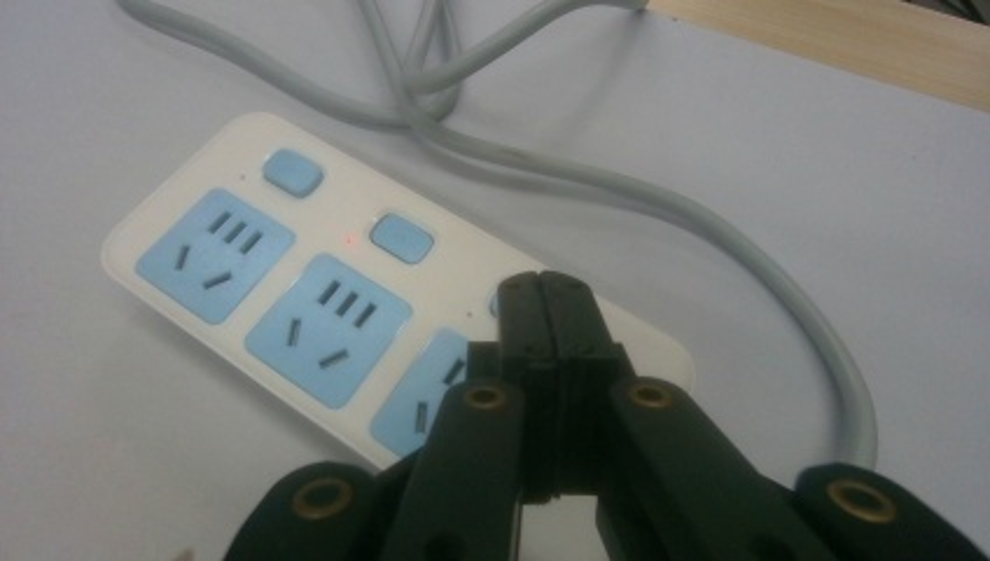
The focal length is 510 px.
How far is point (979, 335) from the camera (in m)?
0.177
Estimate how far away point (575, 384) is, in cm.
8.0
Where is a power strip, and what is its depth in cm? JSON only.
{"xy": [293, 291], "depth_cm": 14.2}
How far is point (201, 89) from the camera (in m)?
0.209
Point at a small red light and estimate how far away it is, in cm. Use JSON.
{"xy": [351, 241], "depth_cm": 14.9}
